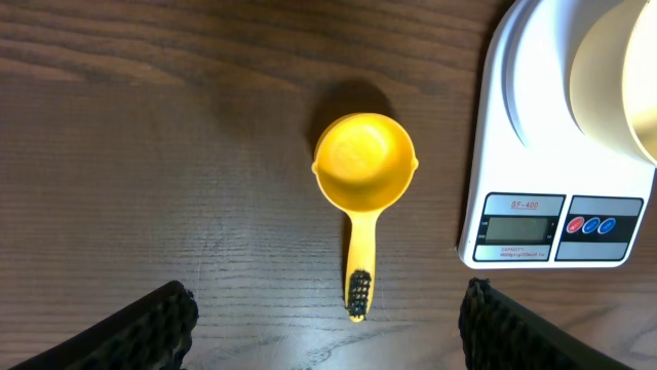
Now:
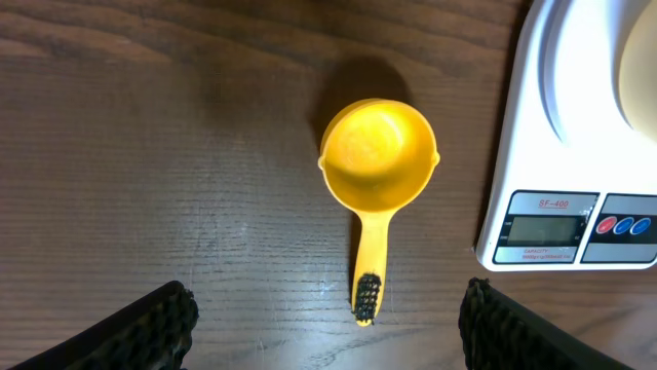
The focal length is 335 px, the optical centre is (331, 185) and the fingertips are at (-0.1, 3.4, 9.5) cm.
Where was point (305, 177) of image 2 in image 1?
[301, 183]
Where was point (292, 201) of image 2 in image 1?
[290, 205]
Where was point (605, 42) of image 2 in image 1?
[556, 58]
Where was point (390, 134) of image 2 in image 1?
[375, 143]
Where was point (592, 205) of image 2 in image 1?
[560, 206]
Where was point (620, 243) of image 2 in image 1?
[590, 241]
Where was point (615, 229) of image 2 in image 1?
[584, 229]
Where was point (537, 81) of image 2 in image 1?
[501, 95]
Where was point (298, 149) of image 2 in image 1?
[295, 158]
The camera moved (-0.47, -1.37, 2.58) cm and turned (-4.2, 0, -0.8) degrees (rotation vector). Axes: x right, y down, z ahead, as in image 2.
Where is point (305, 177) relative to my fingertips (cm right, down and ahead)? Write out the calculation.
In image 1: (301, 183)
Lens distortion: small
Without the rotation = (301, 183) rotated by (4.2, 0, 0.8) degrees = (301, 158)
Parallax in y = 158 - 177 = -19 px
Pixels from centre = 158 - 185 = -27 px
Depth = (focal length * move down - pixels from centre * move ahead) / parallax = (335 * (-1.37) - (-27) * 2.58) / (-19) = (-458.95 - (-69.66)) / (-19) = -389.29 / (-19) = 20.5 cm
Right of the camera = (x - centre x) * depth / focal length = (305 - 331) * 20.5 / 335 = -1.6 cm
Down from the camera = (y - centre y) * depth / focal length = (177 - 185) * 20.5 / 335 = -0.5 cm
From the fingertips = (right, down, depth) - fingertips = (-1.6, -0.5, 20.5) - (-0.1, 3.4, 9.5) = (-1.5, -3.9, 11.0) cm
Would closing now pinch that exact spot? no
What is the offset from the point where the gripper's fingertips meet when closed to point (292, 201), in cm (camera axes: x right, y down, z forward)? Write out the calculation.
In image 1: (290, 205)
Lens distortion: small
Without the rotation = (290, 205) rotated by (4.2, 0, 0.8) degrees = (290, 180)
Parallax in y = 180 - 201 = -21 px
Pixels from centre = 180 - 185 = -5 px
Depth = (focal length * move down - pixels from centre * move ahead) / parallax = (335 * (-1.37) - (-5) * 2.58) / (-21) = (-458.95 - (-12.9)) / (-21) = -446.05 / (-21) = 21.2 cm
Right of the camera = (x - centre x) * depth / focal length = (292 - 331) * 21.2 / 335 = -2.5 cm
Down from the camera = (y - centre y) * depth / focal length = (201 - 185) * 21.2 / 335 = 1.0 cm
From the fingertips = (right, down, depth) - fingertips = (-2.5, 1.0, 21.2) - (-0.1, 3.4, 9.5) = (-2.4, -2.4, 11.7) cm
Would closing now pinch that exact spot? no
